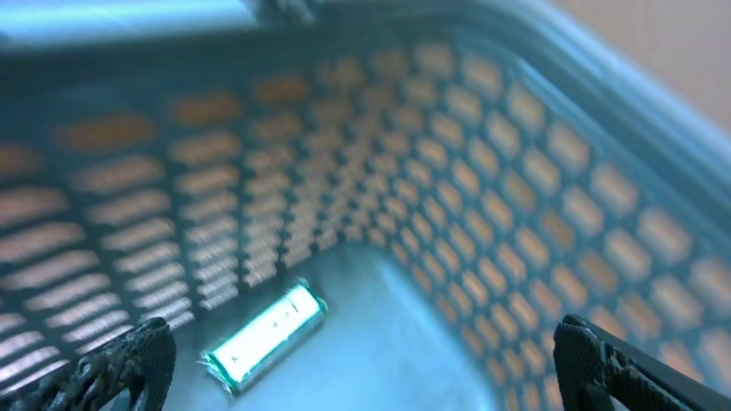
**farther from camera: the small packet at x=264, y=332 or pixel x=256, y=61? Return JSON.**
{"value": "small packet at x=264, y=332"}

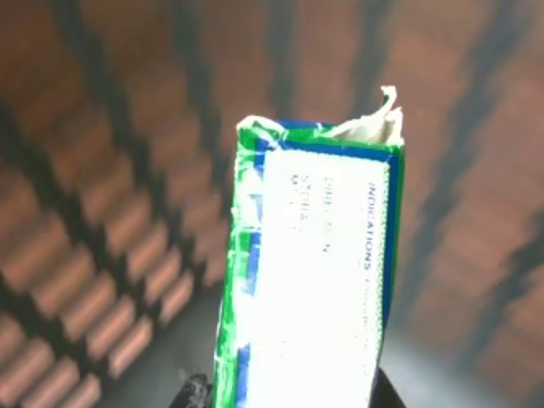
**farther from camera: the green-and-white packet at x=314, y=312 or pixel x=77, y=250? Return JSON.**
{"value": "pixel x=77, y=250"}

